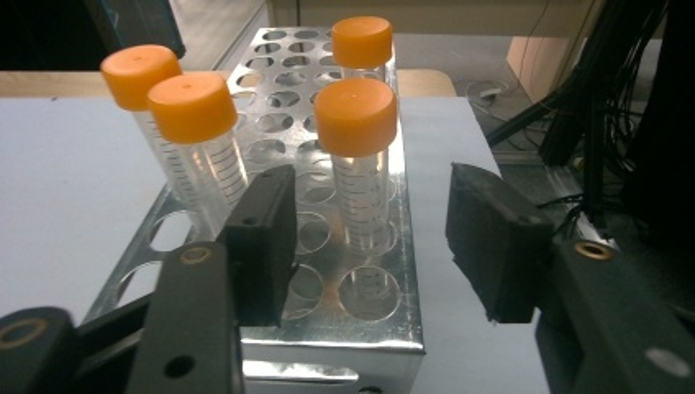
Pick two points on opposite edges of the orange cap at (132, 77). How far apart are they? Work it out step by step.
Actual span ≈ 2.1 cm
Edges: (115, 95), (163, 47)
Span in pixels = √((163 − 115)² + (95 − 47)²) = 68 px
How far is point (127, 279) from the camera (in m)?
0.116
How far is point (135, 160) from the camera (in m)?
0.276
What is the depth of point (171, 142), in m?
0.094
